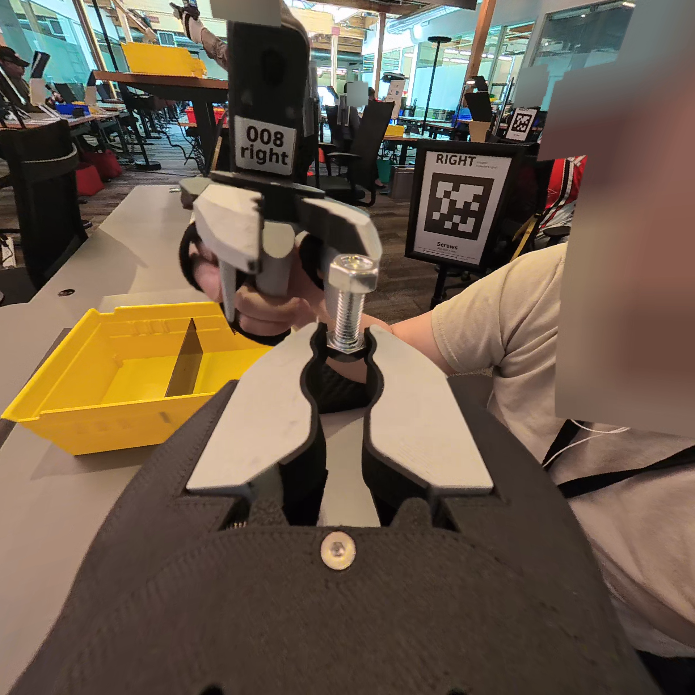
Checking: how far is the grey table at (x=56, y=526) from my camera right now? The z-distance from the camera to the grey table at (x=56, y=526) is 32.1 centimetres.
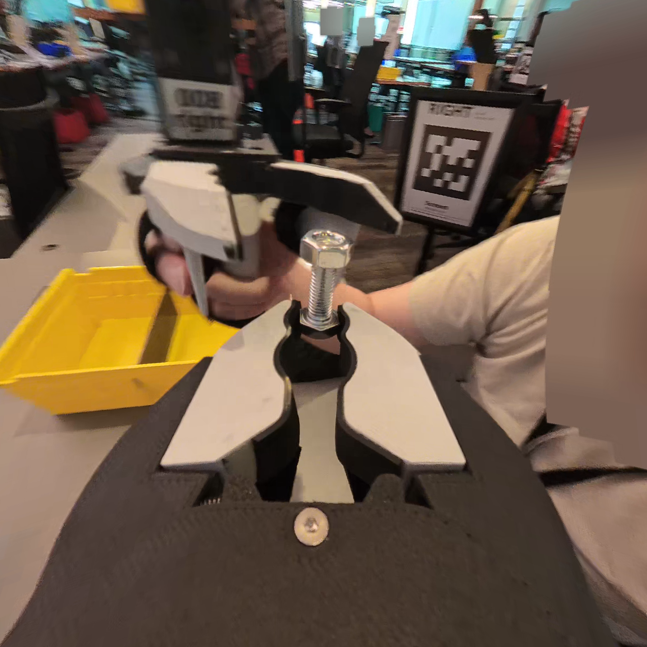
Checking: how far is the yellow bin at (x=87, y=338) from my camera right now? The z-distance from the camera to the yellow bin at (x=87, y=338) is 47.4 centimetres.
